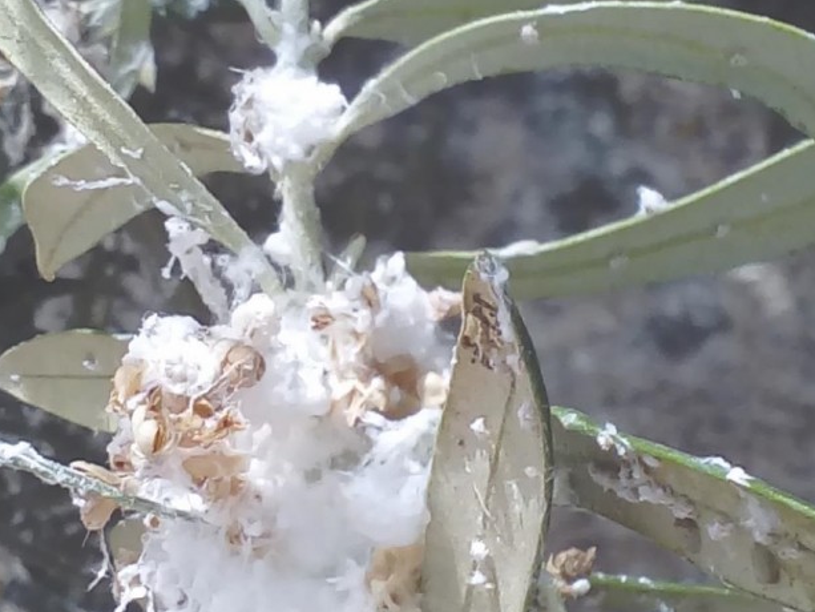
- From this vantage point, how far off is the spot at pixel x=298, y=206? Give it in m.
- 0.177 m.
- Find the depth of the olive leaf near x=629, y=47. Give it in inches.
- 6.8 in.
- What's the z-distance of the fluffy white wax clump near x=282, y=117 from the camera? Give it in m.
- 0.177 m.
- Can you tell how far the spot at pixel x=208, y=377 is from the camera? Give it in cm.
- 16.5 cm.
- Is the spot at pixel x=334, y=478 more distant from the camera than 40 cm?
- No.
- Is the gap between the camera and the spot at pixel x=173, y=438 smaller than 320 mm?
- Yes.
